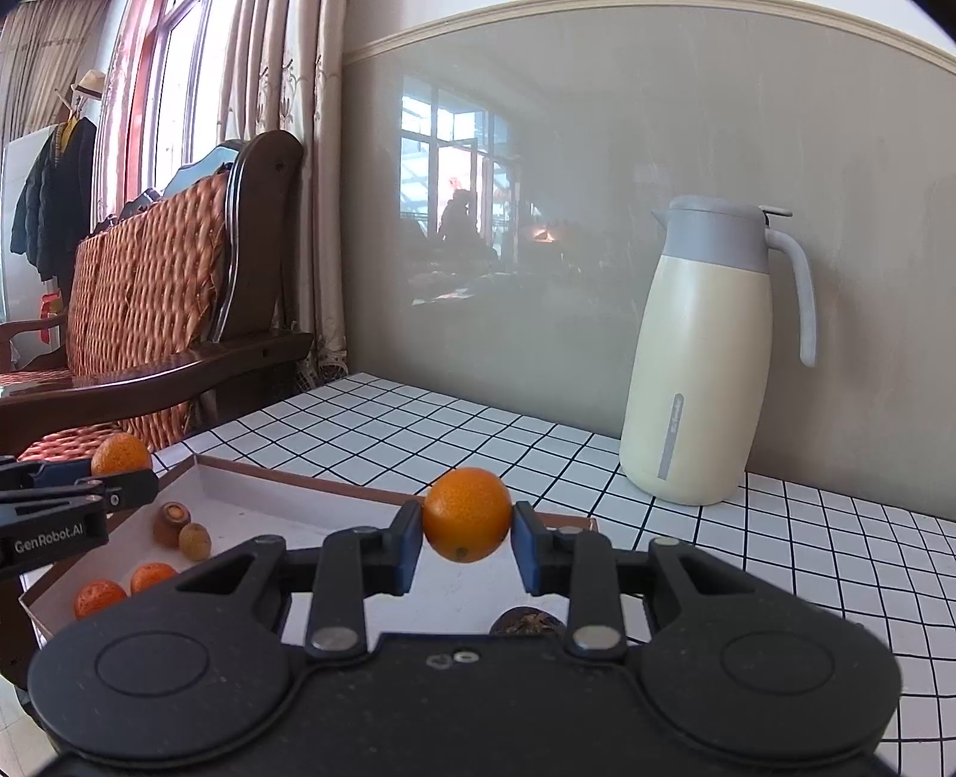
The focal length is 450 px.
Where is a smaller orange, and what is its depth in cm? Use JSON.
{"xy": [468, 514], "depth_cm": 13.1}
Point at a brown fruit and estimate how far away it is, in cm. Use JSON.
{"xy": [172, 523], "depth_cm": 27.4}
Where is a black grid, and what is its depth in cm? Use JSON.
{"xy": [419, 431], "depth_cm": 51.1}
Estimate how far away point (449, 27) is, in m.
0.474
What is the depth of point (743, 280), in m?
0.305
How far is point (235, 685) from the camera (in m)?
0.043
